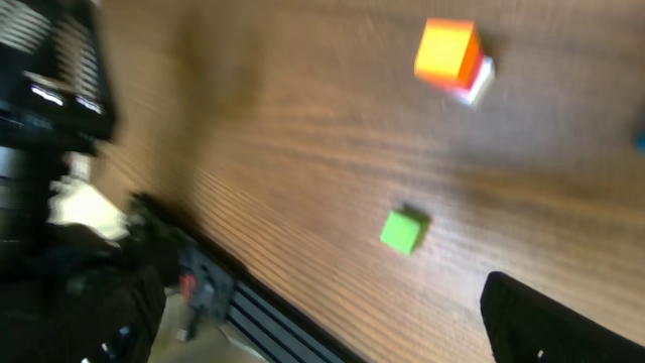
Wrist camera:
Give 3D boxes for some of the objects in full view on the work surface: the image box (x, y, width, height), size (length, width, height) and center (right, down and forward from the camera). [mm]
1. green cube: [381, 211, 47, 44]; [28, 28, 19]; [65, 38, 260] mm

